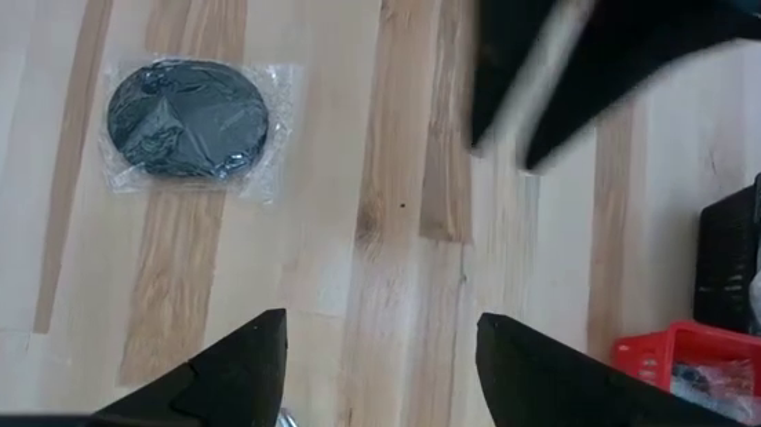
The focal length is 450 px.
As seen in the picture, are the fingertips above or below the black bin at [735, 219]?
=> Below
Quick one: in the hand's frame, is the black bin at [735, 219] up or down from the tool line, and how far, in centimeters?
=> Down: 3 cm
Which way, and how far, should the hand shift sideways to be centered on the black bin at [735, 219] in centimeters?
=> Right: 26 cm
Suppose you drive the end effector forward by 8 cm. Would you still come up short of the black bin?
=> Yes
